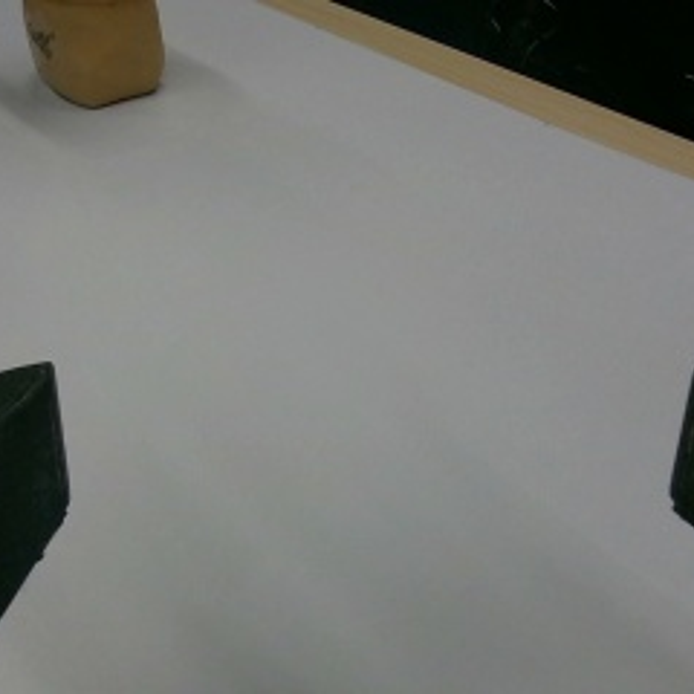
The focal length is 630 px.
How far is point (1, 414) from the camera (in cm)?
7.3
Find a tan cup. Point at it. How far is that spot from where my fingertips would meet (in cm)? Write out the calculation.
Where the fingertips would meet: at (363, 382), depth ≈ 11.2 cm
Tan cup: at (96, 36), depth ≈ 33.7 cm
Ahead = object depth - fingertip depth = 33.7 - 11.2 = 22.5 cm
Right of the fingertips ≈ -12.6 cm
Down from the fingertips ≈ -17.4 cm
Straight-line distance = √(ahead² + right² + down²) = √(22.5² + (-12.6)² + (-17.4)²) = 31.1 cm
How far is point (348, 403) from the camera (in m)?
0.217
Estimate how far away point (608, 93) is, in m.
1.718
